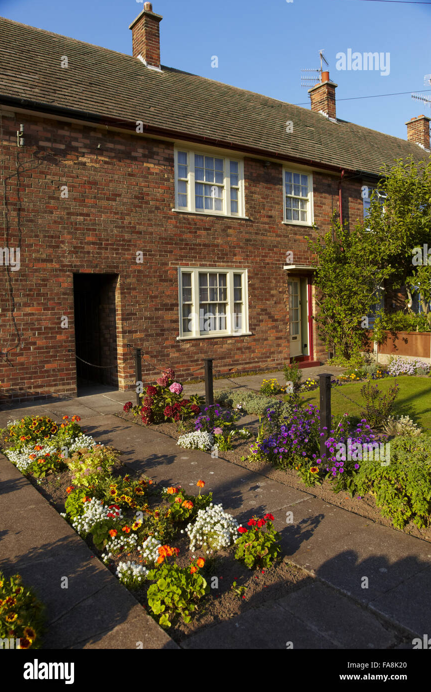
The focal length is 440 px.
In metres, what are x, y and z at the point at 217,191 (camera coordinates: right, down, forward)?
(0.05, -4.17, 11.98)

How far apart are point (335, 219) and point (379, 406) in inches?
368

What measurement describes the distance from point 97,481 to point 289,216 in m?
11.1

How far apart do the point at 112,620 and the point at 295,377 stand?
24.3 feet

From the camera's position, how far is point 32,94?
9.07 meters

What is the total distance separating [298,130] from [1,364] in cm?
1224

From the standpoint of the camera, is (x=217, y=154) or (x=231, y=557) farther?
(x=217, y=154)

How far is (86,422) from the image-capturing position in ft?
24.7

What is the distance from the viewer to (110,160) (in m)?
10.0

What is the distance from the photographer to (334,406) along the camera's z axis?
322 inches

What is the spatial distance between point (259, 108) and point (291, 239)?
5211 millimetres

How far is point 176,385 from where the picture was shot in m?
7.36

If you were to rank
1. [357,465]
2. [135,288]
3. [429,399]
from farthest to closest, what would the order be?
[135,288] → [429,399] → [357,465]

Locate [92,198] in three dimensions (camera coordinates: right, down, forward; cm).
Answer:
(-270, -326, 980)

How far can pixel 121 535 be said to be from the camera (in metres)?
3.58

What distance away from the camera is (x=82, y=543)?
3.53 m

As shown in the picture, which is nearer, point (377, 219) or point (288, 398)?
point (288, 398)

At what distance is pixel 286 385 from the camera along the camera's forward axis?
10329mm

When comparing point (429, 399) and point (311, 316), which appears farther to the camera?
point (311, 316)

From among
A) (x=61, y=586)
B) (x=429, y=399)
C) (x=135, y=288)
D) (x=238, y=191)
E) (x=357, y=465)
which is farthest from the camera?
(x=238, y=191)

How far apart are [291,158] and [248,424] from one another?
9.03m

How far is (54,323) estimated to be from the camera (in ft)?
30.9

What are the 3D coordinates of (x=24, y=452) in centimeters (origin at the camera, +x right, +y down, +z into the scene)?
(-245, 136, 570)
